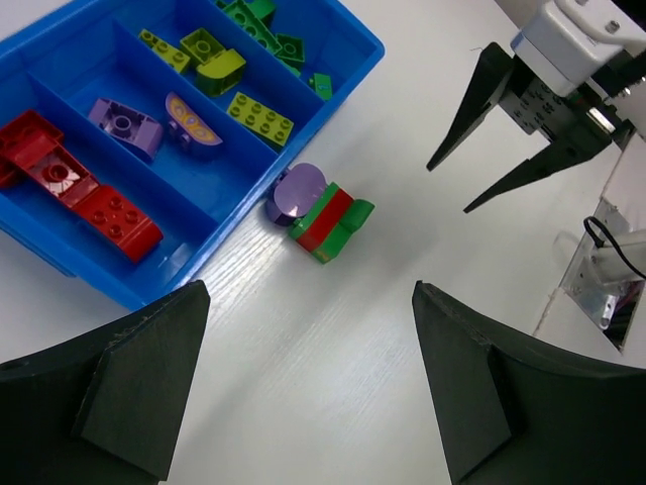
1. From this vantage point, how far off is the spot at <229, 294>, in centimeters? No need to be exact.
Roughly 36 centimeters
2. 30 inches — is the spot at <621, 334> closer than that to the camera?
Yep
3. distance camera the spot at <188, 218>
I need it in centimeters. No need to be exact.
Roughly 33 centimeters
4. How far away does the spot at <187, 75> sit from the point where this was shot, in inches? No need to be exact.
Roughly 15 inches
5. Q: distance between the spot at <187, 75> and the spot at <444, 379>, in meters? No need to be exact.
Roughly 0.38 meters
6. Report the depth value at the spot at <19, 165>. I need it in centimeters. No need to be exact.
Roughly 28 centimeters
